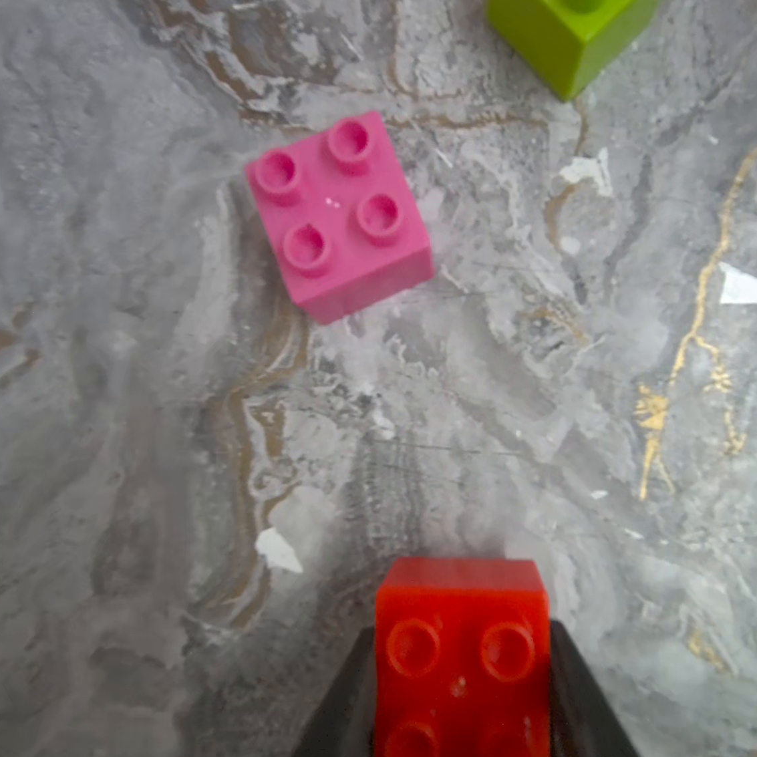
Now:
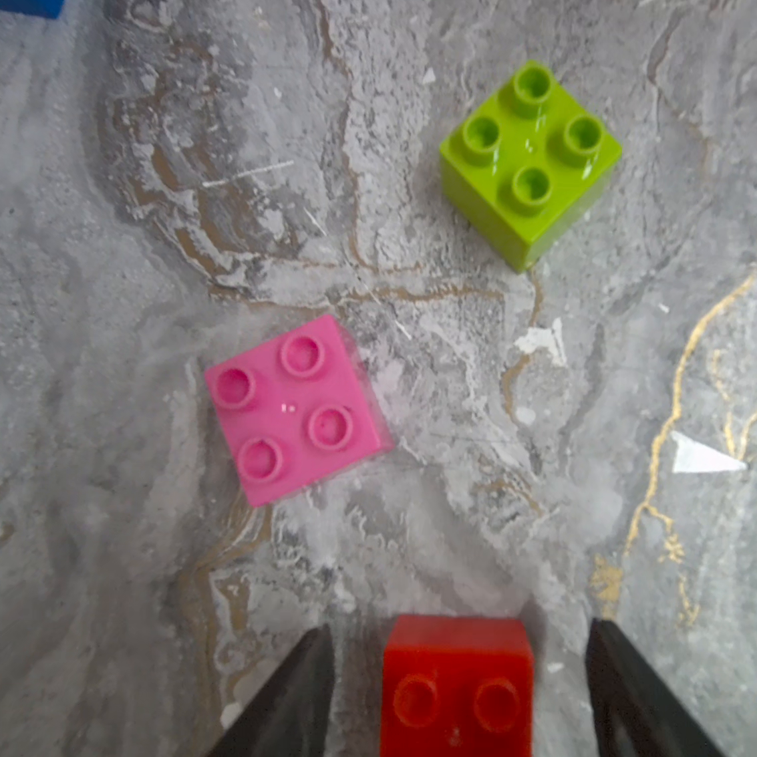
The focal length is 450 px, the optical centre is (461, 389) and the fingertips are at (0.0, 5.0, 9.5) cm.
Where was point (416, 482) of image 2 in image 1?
[457, 311]
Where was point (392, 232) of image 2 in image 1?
[432, 59]
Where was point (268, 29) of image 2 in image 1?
out of view
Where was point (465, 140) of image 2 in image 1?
out of view
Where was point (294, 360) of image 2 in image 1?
[341, 147]
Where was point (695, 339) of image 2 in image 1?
[744, 170]
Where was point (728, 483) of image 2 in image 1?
out of view
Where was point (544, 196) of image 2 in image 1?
out of view
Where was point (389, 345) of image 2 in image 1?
[429, 173]
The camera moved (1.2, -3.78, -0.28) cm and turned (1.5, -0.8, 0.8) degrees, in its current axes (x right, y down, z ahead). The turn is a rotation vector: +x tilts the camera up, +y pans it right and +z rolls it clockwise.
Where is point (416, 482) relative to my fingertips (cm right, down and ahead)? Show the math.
Same point in image 1: (457, 311)
Lens distortion: small
Without the rotation = (457, 311) rotated by (-1.5, 0.8, -0.8) degrees = (462, 323)
Shift in y = 323 - 482 = -159 px
Pixels from centre = 323 - 389 = -66 px
Depth = (focal length · move down - pixels from centre · move ahead) / shift = (450 · (-3.78) - (-66) · (-0.28)) / (-159) = (-1701 - 18.48) / (-159) = -1719.48 / (-159) = 10.8 cm
Right of the camera = (x - centre x) · depth / focal length = (416 - 461) · 10.8 / 450 = -1.1 cm
Down from the camera = (y - centre y) · depth / focal length = (482 - 389) · 10.8 / 450 = 2.2 cm
Offset = (right, down, depth) - fingertips = (-1.1, 2.2, 10.8) - (0.0, 5.0, 9.5) = (-1.1, -2.8, 1.3) cm
Is that point where the fingertips would close? no
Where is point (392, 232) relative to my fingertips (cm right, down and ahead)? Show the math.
Same point in image 1: (432, 59)
Lens distortion: small
Without the rotation = (432, 59) rotated by (-1.5, 0.8, -0.8) degrees = (434, 77)
Shift in y = 77 - 232 = -155 px
Pixels from centre = 77 - 389 = -312 px
Depth = (focal length · move down - pixels from centre · move ahead) / shift = (450 · (-3.78) - (-312) · (-0.28)) / (-155) = (-1701 - 87.36) / (-155) = -1788.36 / (-155) = 11.5 cm
Right of the camera ≈ -1.8 cm
Down from the camera ≈ -3.7 cm
Offset = (right, down, depth) - fingertips = (-1.8, -3.7, 11.5) - (0.0, 5.0, 9.5) = (-1.8, -8.7, 2.0) cm
Is that point where the fingertips would close? no
